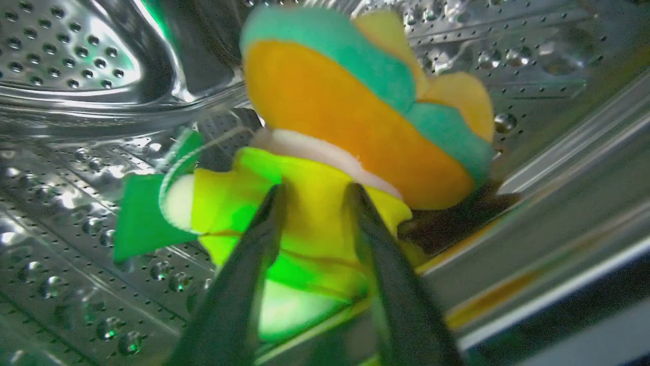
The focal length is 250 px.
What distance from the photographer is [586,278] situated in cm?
5.9

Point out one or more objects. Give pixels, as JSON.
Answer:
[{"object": "orange burger plush", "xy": [345, 112]}]
